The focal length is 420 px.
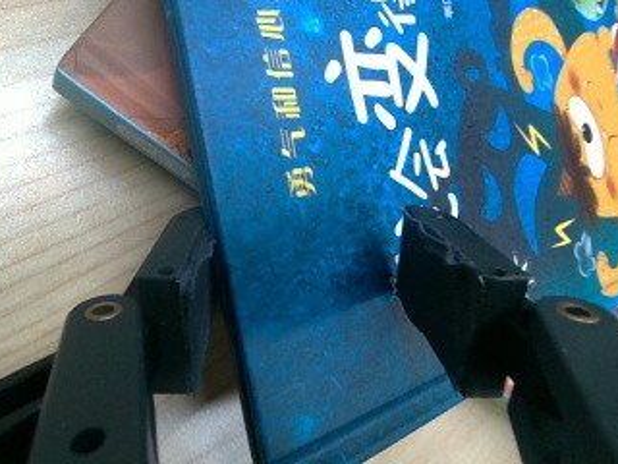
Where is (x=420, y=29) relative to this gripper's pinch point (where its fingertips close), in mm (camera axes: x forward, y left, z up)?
(7, -32, 58)

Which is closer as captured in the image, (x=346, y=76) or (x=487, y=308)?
(x=487, y=308)

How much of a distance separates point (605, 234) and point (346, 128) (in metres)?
0.149

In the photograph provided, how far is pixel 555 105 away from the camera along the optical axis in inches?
6.87

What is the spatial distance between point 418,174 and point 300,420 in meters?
0.066

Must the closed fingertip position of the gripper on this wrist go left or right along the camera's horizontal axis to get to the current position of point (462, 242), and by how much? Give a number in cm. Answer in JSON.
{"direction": "right", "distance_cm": 3.0}

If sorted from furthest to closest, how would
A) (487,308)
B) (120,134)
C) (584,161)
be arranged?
(584,161), (120,134), (487,308)

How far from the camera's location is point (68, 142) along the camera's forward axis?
10.0cm

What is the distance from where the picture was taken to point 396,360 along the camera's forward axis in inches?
3.99

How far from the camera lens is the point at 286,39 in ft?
0.300

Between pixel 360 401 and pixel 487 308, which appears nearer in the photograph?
pixel 487 308

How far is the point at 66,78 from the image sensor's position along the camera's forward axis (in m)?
0.083

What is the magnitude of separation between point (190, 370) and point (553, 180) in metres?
0.157

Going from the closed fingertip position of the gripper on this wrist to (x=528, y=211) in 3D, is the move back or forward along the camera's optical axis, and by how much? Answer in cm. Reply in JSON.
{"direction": "forward", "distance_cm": 4.1}

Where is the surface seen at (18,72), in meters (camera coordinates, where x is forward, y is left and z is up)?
(0.095, 0.070, 0.039)

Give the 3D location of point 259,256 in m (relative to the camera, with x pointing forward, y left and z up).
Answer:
(0.085, 0.010, -0.005)

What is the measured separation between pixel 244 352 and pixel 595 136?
0.187 metres

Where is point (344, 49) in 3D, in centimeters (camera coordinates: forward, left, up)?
(10.0, -0.8, 4.3)

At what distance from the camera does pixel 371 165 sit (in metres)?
0.102

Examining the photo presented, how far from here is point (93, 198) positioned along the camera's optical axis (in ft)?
0.334

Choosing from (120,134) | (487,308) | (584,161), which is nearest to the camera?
(487,308)

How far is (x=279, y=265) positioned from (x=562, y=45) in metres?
0.169

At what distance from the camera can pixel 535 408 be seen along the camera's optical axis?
2.63 inches

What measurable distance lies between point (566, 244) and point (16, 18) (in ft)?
0.638

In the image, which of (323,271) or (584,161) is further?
(584,161)

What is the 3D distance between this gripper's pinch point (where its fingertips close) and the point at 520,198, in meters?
0.084

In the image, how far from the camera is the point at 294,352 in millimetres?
87
